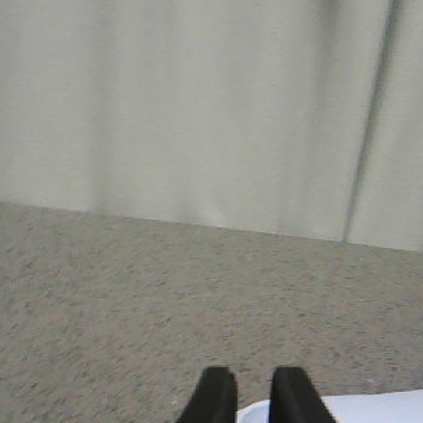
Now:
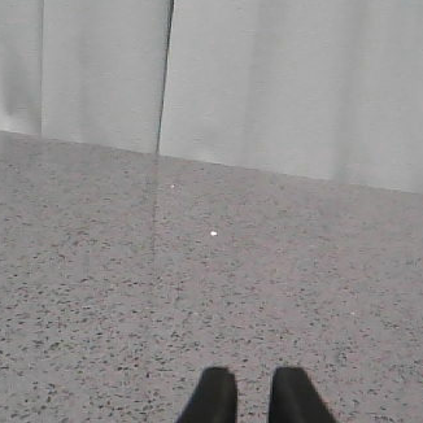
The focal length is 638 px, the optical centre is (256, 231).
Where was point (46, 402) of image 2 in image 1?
out of view
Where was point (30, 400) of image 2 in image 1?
out of view
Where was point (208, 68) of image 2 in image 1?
out of view
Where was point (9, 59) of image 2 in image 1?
out of view
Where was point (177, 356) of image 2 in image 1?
out of view
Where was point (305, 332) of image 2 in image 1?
out of view
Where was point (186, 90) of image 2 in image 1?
out of view
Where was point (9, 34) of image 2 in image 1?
out of view
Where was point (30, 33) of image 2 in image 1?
out of view
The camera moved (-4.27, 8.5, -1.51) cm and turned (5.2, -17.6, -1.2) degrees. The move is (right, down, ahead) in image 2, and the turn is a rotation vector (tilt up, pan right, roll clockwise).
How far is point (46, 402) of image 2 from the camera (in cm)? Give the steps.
In image 1: out of view, so can't triangulate
Estimated depth ≈ 26.1 cm
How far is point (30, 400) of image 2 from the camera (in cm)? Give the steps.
In image 1: out of view, so can't triangulate
Estimated depth ≈ 26.2 cm
